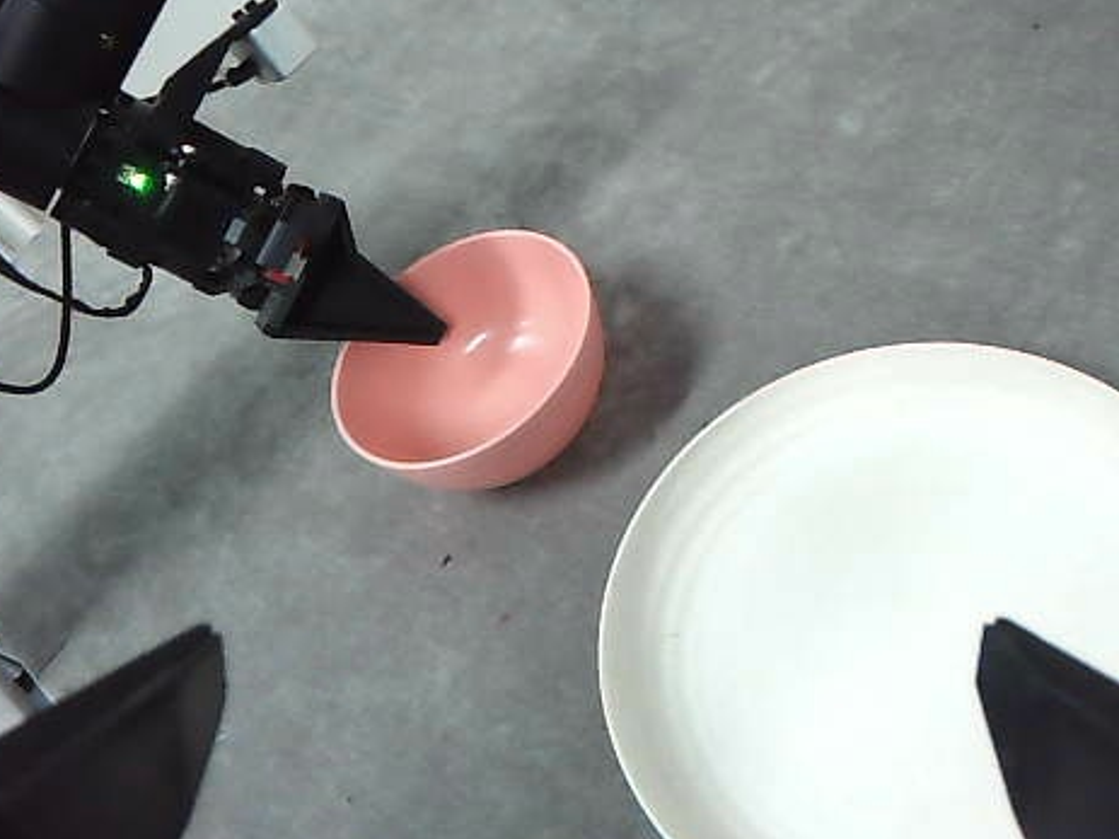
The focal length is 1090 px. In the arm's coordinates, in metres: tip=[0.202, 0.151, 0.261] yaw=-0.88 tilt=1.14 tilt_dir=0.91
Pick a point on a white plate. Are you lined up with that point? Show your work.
White plate: at (897, 496)
Going straight down, the gripper lands: below the image
Gap right in the image: about 0.010 m
Gap up in the image: about 0.169 m
Image right, in the arm's axes = (cos(yaw), sin(yaw)) = (cos(-0.88), sin(-0.88)) = (0.637, -0.771)
Image up, in the arm's axes = (-sin(yaw), cos(yaw)) = (0.771, 0.637)
Move = gap right * image right + gap up * image up = 0.010 * (0.637, -0.771) + 0.169 * (0.771, 0.637) = (0.137, 0.100) m
New position = tip + move = (0.202, 0.151) + (0.137, 0.100) = (0.339, 0.251) m
Length of the move = sqrt(0.137^2 + 0.100^2) = 0.170 m
Lined up (within 0.02 m)? 0.170 >= 0.02, so no
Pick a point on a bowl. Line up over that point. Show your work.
Bowl: at (477, 409)
Going straight down, the gripper lands: below the image
Gap right in the image: about -0.162 m
Gap up in the image: about 0.260 m
Image right, in the arm's axes = (cos(yaw), sin(yaw)) = (cos(-0.88), sin(-0.88)) = (0.637, -0.771)
Image up, in the arm's axes = (-sin(yaw), cos(yaw)) = (0.771, 0.637)
Move = gap right * image right + gap up * image up = -0.162 * (0.637, -0.771) + 0.260 * (0.771, 0.637) = (0.097, 0.291) m
New position = tip + move = (0.202, 0.151) + (0.097, 0.291) = (0.299, 0.442) m
Length of the move = sqrt(0.097^2 + 0.291^2) = 0.307 m
Lined up before the move (within 0.02 m)? 0.307 >= 0.02, so no
